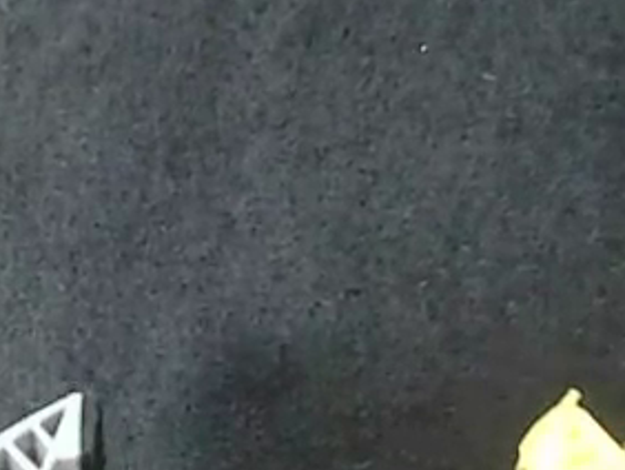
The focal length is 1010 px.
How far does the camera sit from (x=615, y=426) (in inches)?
5.40

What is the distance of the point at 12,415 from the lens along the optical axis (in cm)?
14.4

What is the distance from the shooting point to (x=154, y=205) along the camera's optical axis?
0.479ft

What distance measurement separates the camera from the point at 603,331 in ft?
0.46

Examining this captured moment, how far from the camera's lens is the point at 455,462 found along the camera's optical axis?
138mm

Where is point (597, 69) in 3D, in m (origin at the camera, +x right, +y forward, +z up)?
(0.037, 0.143, 0.022)

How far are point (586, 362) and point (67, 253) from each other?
7.3 cm

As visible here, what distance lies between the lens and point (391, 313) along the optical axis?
14.1cm

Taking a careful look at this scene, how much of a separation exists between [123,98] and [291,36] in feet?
0.09

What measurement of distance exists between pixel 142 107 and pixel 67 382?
0.138ft

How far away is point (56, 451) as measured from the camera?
0.11 meters

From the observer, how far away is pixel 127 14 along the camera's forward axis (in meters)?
0.15

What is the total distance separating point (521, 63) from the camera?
0.14m

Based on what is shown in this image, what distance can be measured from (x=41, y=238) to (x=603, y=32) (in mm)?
83

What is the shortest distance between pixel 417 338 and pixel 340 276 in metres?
0.01

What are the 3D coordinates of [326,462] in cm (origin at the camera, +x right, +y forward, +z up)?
(0.2, 14.0, -3.1)

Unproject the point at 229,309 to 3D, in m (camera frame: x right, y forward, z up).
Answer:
(-0.012, 0.143, -0.011)

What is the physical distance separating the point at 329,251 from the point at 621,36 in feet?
0.15
